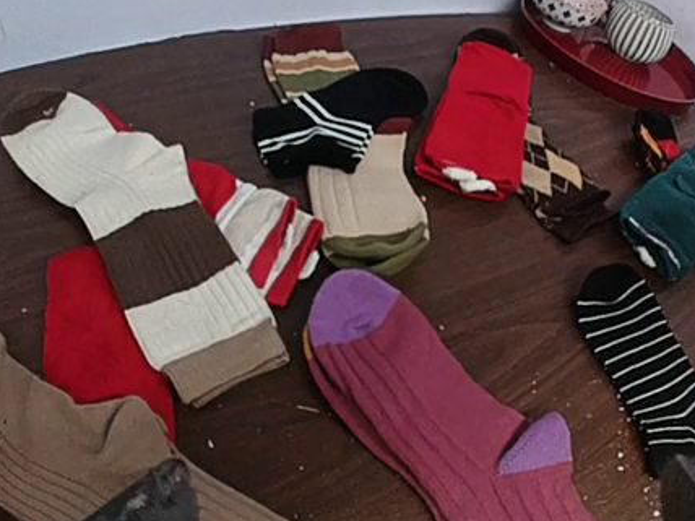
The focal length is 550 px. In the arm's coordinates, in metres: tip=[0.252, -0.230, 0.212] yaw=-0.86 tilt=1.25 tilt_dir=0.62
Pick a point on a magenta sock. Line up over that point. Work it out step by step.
Magenta sock: pixel (492, 476)
Spot straight below the gripper: below the image
Gap right in the image ≈ 0.085 m
Gap up in the image ≈ 0.073 m
Image right, in the arm's axes = (cos(yaw), sin(yaw)) = (cos(-0.86), sin(-0.86)) = (0.652, -0.758)
Image up, in the arm's axes = (-sin(yaw), cos(yaw)) = (0.758, 0.652)
Move = gap right × image right + gap up × image up = 0.085 × (0.652, -0.758) + 0.073 × (0.758, 0.652) = (0.111, -0.017) m
Target = tip + move = (0.252, -0.230) + (0.111, -0.017) = (0.363, -0.247) m
Length of the move = √(0.111² + (-0.017)²) = 0.112 m
Lined up before moving (within 0.02 m)? 0.112 ≥ 0.02, so no
